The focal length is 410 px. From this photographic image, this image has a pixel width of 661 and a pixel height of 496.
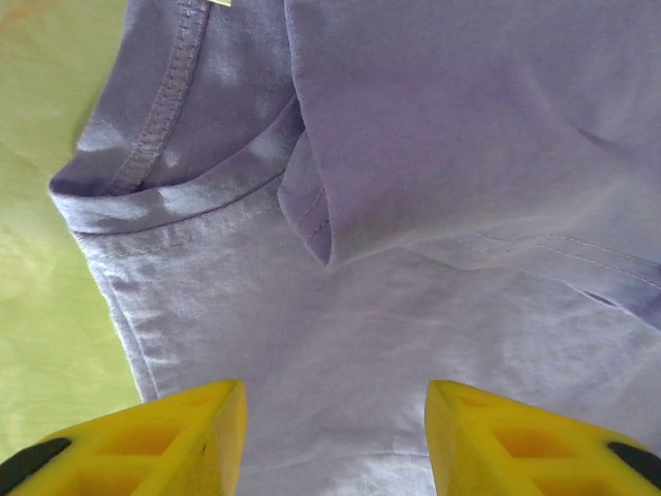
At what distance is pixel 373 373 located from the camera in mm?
160

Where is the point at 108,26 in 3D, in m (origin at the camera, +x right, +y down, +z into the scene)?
(-0.060, -0.060, 0.109)

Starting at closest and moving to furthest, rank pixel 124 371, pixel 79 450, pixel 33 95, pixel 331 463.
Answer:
pixel 79 450 → pixel 33 95 → pixel 124 371 → pixel 331 463

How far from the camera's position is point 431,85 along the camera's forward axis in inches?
4.79

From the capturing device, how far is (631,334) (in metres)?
0.179

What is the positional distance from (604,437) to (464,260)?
0.294ft

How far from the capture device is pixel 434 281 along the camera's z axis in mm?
152

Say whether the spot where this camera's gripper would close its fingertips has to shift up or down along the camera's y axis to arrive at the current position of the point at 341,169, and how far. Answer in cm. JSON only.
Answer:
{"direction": "up", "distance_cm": 5.2}

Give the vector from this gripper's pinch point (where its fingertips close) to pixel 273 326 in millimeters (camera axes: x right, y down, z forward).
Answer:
(-22, -2, 50)

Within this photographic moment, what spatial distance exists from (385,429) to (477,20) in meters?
0.155

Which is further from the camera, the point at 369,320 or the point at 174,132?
the point at 369,320

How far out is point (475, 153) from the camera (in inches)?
4.72

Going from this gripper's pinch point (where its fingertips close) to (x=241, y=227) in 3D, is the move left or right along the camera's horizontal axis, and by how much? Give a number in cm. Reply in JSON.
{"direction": "left", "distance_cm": 3.0}

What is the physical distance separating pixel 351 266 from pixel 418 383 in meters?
0.061

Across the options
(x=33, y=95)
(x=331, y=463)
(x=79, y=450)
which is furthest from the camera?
(x=331, y=463)

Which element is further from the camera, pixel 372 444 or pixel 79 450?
pixel 372 444

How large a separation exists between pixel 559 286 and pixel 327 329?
0.096 m

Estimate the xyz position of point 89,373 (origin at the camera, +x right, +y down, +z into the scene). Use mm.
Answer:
(-83, 43, 139)

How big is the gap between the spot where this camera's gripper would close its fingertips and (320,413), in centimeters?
7.6

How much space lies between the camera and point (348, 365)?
15.7 cm

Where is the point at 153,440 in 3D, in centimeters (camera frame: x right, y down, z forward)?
(-3.2, 3.5, 7.2)

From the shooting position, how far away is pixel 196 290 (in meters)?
0.137

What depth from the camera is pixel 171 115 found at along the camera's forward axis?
11.9cm

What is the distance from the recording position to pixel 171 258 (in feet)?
0.431

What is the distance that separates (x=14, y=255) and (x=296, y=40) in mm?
107

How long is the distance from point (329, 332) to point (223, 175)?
68 millimetres

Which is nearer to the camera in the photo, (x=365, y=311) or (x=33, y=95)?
(x=33, y=95)
